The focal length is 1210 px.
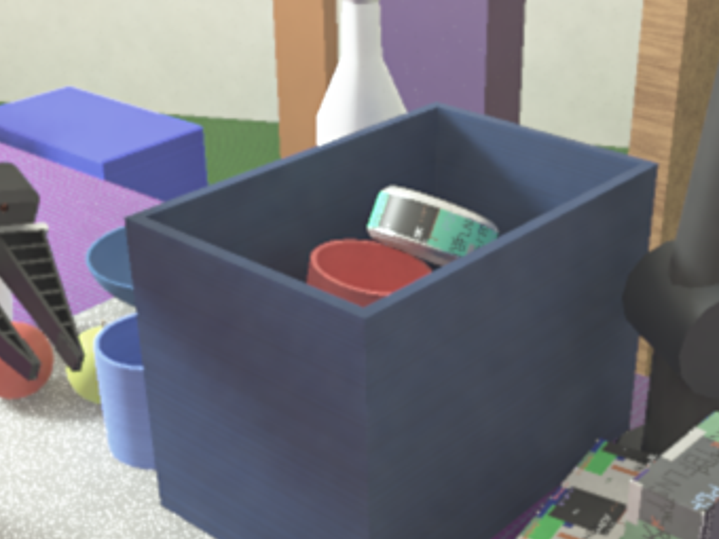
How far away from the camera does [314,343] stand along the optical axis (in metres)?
0.670

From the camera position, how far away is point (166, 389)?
2.604 ft

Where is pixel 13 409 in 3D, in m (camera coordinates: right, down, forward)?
(-0.273, 0.111, 0.972)

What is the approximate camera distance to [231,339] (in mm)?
723

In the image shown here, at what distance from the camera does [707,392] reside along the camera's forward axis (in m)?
0.757

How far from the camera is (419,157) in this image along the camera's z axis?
3.096 ft

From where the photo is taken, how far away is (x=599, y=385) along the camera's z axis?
34.00 inches

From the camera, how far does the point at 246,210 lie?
82.1 cm

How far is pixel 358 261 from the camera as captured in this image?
85.4 centimetres

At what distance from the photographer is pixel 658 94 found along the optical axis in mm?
2339
